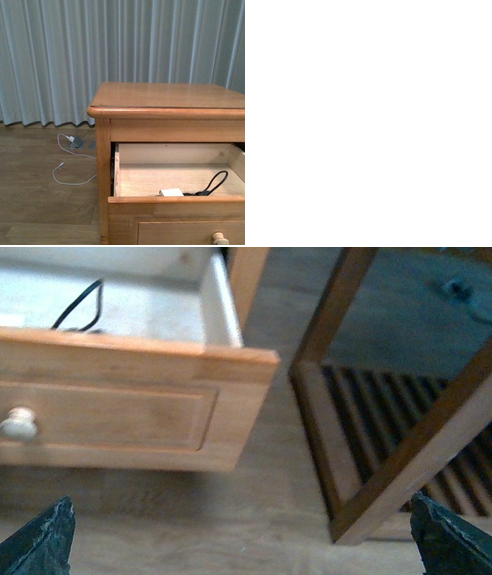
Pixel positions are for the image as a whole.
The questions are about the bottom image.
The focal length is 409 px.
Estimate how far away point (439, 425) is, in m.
0.453
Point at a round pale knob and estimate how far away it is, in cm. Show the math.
Location: (18, 425)
Opposite edges: (18, 407), (18, 439)
Apparent size = 439 - 407 = 32 px
True size: about 2.3 cm
Distance from the camera = focal length * true size / apparent size = 409 * 2.3 / 32 = 29.4 cm
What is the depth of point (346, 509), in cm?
62.4
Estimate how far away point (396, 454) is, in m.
0.523
